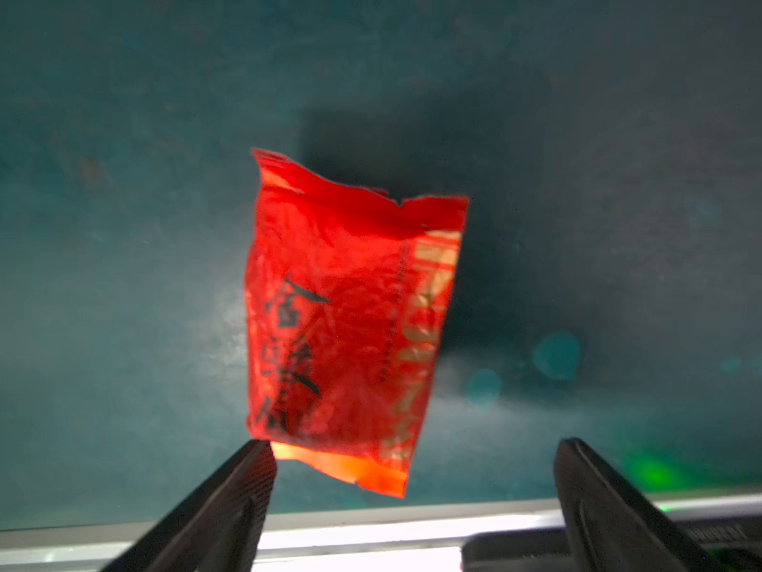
Input: To point the jaws dead-on at the bag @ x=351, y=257, how much should they move horizontally and vertically in the tool frame? Give it in mm.
Output: Left 14 millimeters, up 57 millimeters.
Input: What is the depth value of the bag? Give it in mm.
Output: About 80 millimeters.
